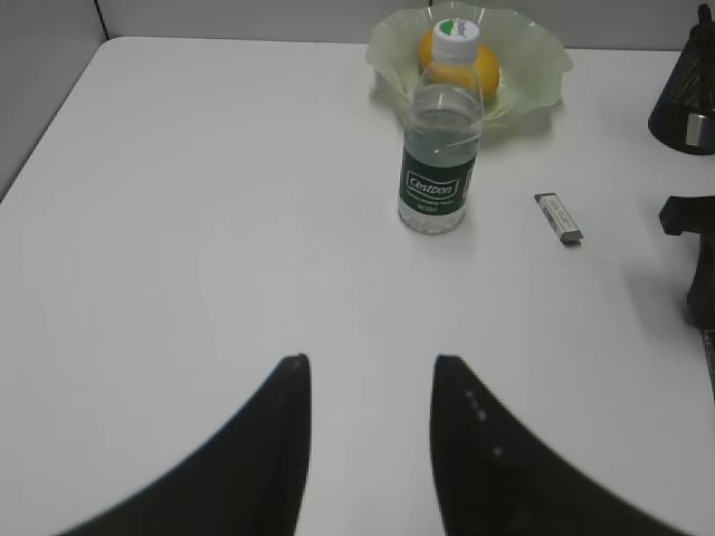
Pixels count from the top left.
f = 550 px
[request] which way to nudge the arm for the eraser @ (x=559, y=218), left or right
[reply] right
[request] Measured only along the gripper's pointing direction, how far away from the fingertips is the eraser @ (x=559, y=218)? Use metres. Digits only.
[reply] 0.360
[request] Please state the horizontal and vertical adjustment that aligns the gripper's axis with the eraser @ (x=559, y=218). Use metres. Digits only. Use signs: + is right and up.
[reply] (0.170, -0.071)
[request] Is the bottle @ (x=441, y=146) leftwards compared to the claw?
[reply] no
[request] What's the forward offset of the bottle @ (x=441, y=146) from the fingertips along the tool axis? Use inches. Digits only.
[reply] 12.1
